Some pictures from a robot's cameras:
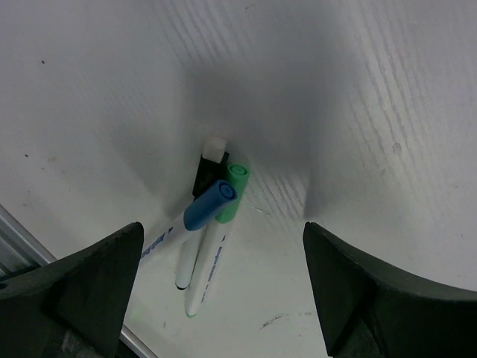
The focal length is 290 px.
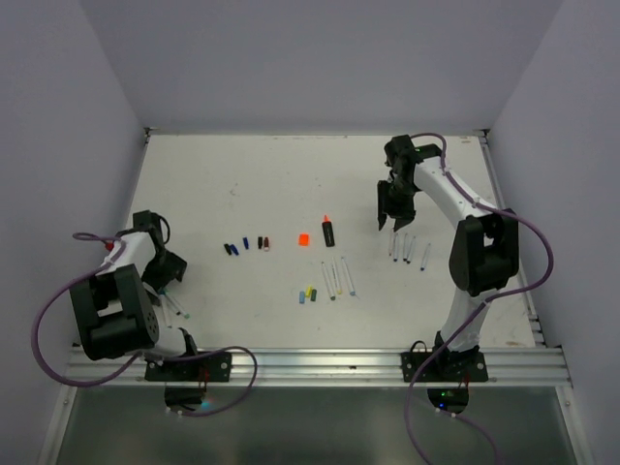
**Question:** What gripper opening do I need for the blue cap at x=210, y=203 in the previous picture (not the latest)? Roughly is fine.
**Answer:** About 11 millimetres.

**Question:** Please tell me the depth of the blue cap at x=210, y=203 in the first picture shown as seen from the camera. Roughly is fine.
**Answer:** About 132 millimetres.

